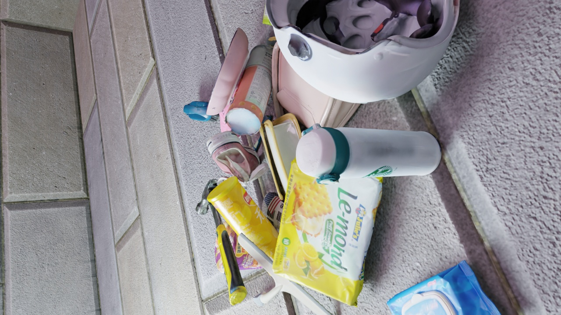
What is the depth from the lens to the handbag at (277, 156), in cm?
80.6
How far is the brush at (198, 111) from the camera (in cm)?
113.8
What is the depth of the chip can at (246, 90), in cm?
80.8
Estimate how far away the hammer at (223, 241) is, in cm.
85.7
